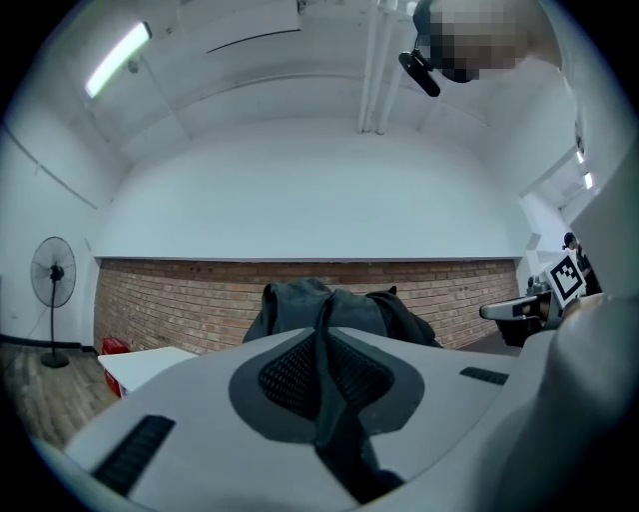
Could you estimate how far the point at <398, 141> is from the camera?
From the lens, the point at <398, 141> is about 1.233m away.
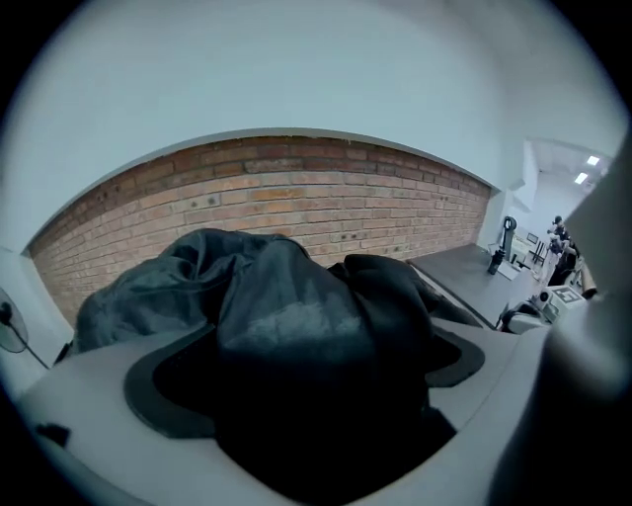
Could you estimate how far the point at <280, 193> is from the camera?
From the lens, the point at <280, 193> is about 0.589m away.
